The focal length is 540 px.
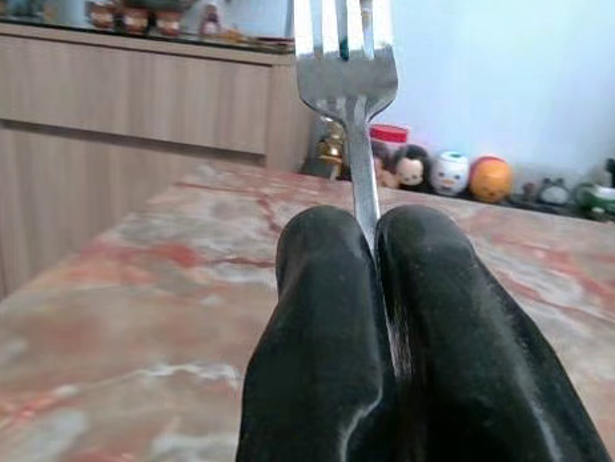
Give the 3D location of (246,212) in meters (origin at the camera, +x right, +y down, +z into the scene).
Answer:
(-0.073, -0.022, 0.649)

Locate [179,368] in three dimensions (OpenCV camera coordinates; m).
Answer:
(-0.084, 0.089, 0.346)

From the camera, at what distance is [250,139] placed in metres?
0.930

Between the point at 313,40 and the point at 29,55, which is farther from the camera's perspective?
the point at 29,55

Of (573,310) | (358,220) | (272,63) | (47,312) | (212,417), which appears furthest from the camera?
(272,63)

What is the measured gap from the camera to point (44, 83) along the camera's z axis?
0.938m

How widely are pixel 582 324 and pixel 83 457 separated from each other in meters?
0.416

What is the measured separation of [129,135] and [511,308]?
3.174 feet

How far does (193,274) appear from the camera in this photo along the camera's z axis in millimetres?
476

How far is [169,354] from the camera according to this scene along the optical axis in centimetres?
35.9

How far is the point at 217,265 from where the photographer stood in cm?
49.9

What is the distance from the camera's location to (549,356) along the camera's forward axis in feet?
0.214

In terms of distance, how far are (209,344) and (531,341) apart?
33.2 centimetres

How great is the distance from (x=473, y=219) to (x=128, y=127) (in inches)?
23.96

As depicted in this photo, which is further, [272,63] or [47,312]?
[272,63]

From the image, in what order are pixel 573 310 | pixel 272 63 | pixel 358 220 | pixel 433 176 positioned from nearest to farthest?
pixel 358 220, pixel 573 310, pixel 272 63, pixel 433 176

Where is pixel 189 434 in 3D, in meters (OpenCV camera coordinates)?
(-0.065, 0.112, 0.291)

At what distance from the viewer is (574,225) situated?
78.9 centimetres

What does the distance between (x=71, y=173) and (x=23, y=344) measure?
28.50 inches

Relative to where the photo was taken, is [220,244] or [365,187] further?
[220,244]

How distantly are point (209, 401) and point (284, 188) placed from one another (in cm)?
47.2

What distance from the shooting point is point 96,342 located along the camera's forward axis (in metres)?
0.362

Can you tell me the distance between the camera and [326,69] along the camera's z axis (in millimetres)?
121
